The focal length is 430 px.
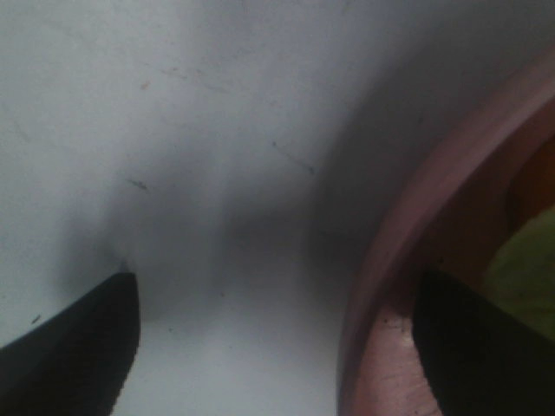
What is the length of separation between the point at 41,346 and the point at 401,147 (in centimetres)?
9.4

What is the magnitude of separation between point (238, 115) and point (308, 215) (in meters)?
0.034

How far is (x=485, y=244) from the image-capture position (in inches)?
4.34

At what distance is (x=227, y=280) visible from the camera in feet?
0.422

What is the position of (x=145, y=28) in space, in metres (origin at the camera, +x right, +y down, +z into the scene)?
(-0.030, -0.037, 0.100)

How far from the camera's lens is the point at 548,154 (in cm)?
10.1

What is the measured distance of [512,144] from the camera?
3.98 inches

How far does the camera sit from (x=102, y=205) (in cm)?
11.7

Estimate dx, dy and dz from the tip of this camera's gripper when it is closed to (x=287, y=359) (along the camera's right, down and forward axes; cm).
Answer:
(0.3, 2.4, 2.2)

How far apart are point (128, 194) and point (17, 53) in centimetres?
4.1

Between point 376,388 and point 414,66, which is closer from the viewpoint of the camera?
point 414,66

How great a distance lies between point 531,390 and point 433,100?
0.069 m

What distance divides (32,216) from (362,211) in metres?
0.090

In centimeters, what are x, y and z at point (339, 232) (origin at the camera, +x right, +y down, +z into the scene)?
(1.8, 1.2, 12.5)

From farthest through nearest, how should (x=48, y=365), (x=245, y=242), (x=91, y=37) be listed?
(x=245, y=242) → (x=91, y=37) → (x=48, y=365)

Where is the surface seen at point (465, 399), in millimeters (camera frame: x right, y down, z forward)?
(41, 46, 96)

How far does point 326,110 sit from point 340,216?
0.102 ft

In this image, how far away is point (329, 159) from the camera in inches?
4.58

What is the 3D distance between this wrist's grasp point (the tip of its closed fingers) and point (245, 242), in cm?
1.9

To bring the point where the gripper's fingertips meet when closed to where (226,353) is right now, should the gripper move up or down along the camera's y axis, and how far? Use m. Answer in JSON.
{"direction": "down", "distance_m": 0.021}

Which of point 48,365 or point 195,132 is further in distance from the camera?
point 195,132

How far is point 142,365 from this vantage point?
5.45 inches

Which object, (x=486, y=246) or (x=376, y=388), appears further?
(x=376, y=388)

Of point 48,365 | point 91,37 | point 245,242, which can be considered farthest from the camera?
point 245,242

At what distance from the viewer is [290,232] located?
0.124 meters

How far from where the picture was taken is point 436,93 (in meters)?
0.112

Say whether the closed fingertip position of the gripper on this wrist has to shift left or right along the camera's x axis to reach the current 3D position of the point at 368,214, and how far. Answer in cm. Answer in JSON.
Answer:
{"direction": "right", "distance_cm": 2.6}
